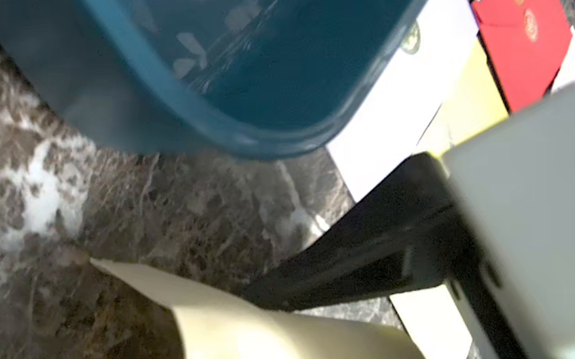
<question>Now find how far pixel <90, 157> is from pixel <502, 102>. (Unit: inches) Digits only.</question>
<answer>13</answer>
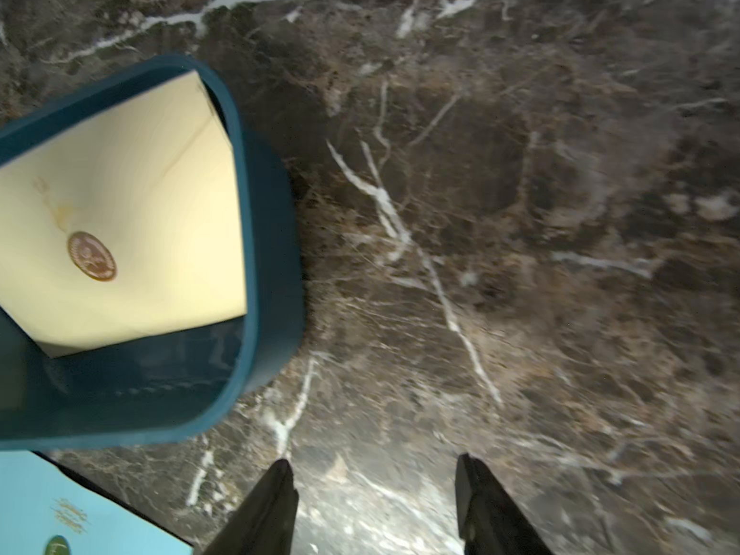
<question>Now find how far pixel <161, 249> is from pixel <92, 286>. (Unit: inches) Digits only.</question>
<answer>2</answer>
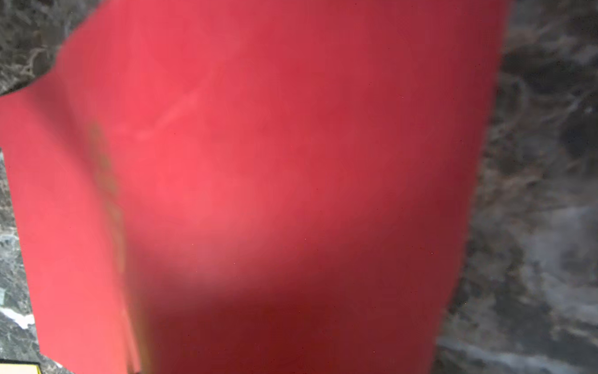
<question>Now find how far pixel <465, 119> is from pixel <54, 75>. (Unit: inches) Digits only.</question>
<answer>5</answer>
